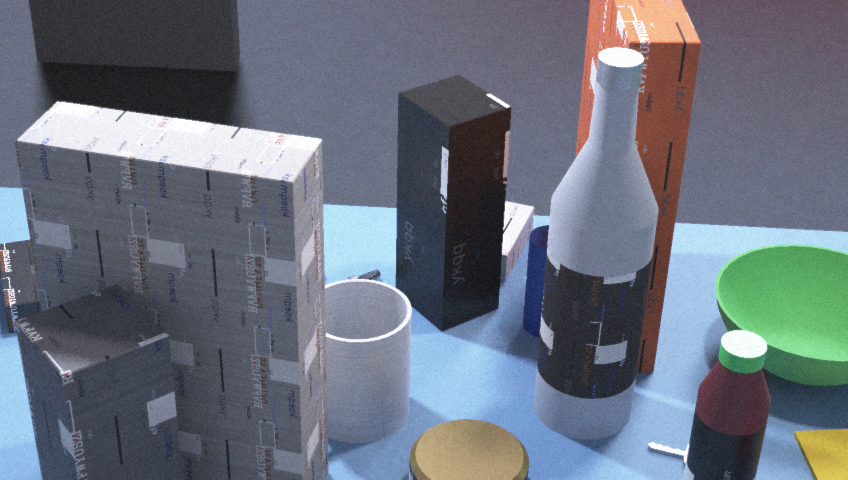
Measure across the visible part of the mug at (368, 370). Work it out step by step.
Actual span ≈ 12.2 cm
Opposite edges: (368, 280), (368, 441)
Apparent span = 441 − 280 = 161 px
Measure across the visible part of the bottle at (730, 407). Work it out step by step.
Actual span ≈ 4.8 cm
Opposite edges: (696, 402), (768, 414)
Apparent span = √((768 − 696)² + (414 − 402)²) = 73 px
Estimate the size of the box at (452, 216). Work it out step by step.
Actual span ≈ 21.0 cm
Opposite edges: (450, 327), (455, 76)
Apparent span = √((455 − 450)² + (327 − 76)²) = 251 px
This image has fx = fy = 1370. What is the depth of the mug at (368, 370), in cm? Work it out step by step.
Depth = focal length × actual span ÷ apparent span = 1370 × 12.2 ÷ 161 = 103.8 cm
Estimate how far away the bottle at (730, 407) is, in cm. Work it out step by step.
Depth = focal length × actual span ÷ apparent span = 1370 × 4.8 ÷ 73 = 90.1 cm
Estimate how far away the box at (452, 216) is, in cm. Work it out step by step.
Depth = focal length × actual span ÷ apparent span = 1370 × 21.0 ÷ 251 = 114.6 cm
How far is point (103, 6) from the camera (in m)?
3.48
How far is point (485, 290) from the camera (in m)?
1.16
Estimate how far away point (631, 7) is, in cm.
100.4
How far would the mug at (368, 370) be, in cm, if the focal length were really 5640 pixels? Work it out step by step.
Depth = focal length × actual span ÷ apparent span = 5640 × 12.2 ÷ 161 = 427.4 cm
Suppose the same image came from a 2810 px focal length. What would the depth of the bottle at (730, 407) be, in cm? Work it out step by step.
Depth = focal length × actual span ÷ apparent span = 2810 × 4.8 ÷ 73 = 184.8 cm
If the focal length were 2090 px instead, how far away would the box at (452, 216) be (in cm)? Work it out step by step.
Depth = focal length × actual span ÷ apparent span = 2090 × 21.0 ÷ 251 = 174.9 cm
